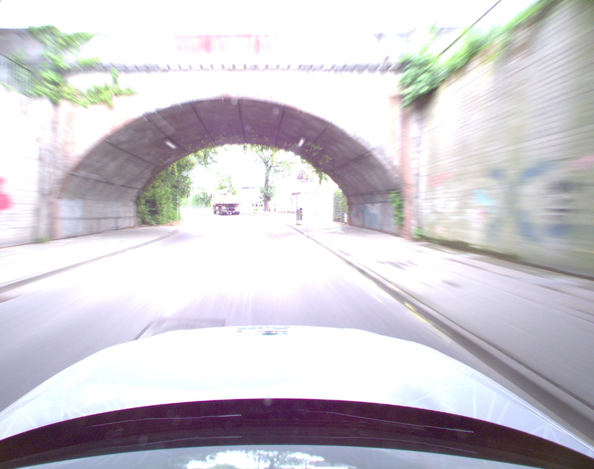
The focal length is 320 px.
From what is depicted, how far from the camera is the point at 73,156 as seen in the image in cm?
1154

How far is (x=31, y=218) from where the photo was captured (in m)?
10.8

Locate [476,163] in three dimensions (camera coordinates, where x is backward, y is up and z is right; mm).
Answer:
(-9336, 1956, 4841)

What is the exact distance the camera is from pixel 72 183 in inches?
482

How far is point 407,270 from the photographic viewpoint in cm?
717

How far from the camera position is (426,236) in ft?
39.7

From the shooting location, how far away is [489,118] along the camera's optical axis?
346 inches

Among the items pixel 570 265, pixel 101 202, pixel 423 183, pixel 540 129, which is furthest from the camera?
pixel 101 202

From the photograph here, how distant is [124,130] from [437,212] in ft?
40.0

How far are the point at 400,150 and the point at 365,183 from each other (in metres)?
3.53

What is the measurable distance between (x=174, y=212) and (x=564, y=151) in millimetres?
26255

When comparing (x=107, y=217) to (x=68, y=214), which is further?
(x=107, y=217)

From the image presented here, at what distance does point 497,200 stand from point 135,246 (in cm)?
1158

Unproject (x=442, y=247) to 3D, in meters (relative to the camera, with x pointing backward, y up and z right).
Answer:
(-10.31, -0.34, 4.24)

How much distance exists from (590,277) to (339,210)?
18995 millimetres

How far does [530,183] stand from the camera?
7.56 m

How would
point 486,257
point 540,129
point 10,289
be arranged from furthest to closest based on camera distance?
point 486,257 → point 540,129 → point 10,289

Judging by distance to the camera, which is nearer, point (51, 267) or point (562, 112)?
point (562, 112)

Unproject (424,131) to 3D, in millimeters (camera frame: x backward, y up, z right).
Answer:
(-12235, 3786, 4620)

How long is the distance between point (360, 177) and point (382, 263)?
9152 millimetres

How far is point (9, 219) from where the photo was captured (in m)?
9.76

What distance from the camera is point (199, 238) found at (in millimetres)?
15016
